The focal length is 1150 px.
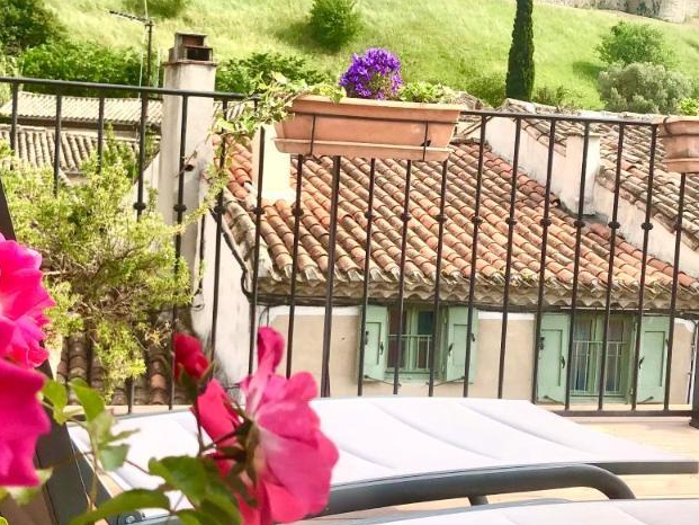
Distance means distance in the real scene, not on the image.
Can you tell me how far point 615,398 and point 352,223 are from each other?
196 inches

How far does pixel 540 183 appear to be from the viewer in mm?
14480

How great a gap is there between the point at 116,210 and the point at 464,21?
105ft

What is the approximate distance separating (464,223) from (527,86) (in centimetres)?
1908

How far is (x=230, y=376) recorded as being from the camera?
36.9 ft

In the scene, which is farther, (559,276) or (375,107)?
(559,276)

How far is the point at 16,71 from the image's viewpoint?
25.6m

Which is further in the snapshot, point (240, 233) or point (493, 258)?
point (493, 258)

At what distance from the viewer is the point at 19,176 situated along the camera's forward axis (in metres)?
2.79

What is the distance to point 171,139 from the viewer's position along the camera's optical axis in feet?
22.4

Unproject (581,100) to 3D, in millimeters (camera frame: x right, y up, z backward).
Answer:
(6744, 4700, -33510)

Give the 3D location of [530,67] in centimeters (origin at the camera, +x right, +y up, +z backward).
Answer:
(486, 523, -3087)

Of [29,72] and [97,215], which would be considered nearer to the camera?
[97,215]

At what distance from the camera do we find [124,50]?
28179mm

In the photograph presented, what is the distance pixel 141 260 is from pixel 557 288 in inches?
380

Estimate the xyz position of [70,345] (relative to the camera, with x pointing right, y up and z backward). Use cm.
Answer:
(-253, -75, -1045)

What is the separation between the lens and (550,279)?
1192cm

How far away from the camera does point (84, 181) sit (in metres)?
2.80

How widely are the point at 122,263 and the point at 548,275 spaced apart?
9616 mm

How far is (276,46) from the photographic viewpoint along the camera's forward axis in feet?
102

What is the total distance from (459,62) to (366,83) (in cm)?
3006

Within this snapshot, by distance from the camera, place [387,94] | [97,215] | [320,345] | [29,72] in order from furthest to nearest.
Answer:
[29,72] → [320,345] → [387,94] → [97,215]

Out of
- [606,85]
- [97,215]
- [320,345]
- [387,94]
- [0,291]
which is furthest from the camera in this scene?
[606,85]
